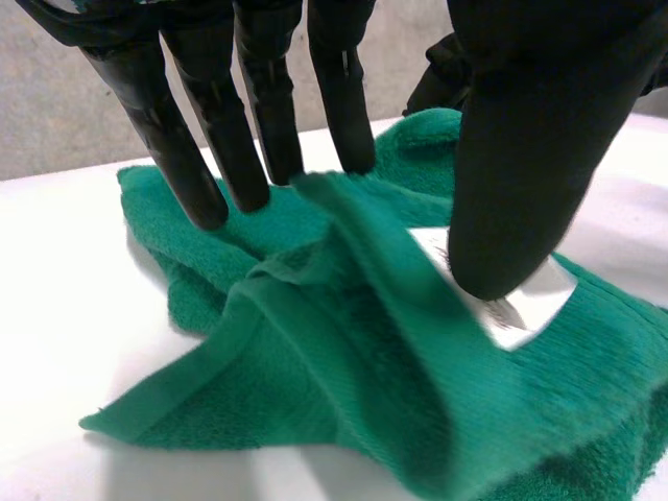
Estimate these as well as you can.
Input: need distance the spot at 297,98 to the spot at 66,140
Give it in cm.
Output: 36.7
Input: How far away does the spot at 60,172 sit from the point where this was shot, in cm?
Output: 60.9
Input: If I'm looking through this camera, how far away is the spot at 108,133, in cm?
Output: 61.8
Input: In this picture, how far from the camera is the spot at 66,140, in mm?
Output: 600
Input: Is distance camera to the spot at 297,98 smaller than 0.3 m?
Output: no
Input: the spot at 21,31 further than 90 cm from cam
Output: no
